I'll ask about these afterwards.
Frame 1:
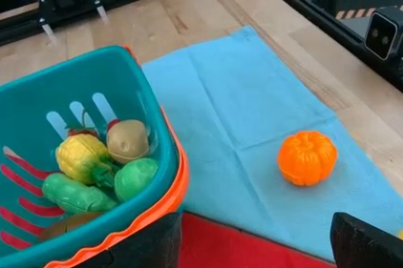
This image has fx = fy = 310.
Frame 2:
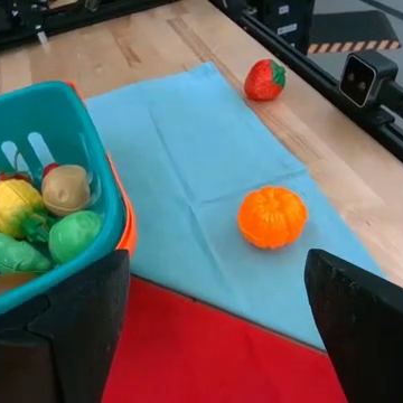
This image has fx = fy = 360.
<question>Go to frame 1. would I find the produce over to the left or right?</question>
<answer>left</answer>
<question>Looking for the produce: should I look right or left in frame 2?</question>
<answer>left</answer>
